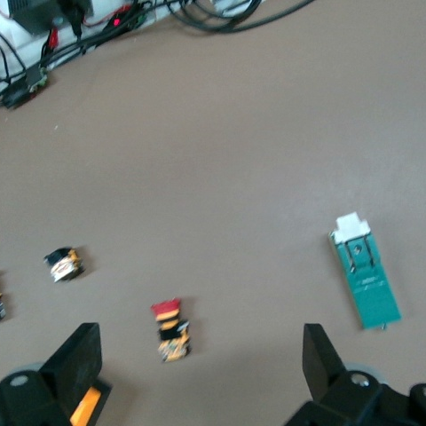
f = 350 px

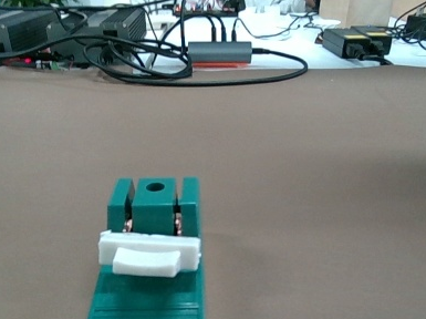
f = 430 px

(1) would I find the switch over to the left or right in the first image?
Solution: Right
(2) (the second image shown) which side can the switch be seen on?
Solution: Left
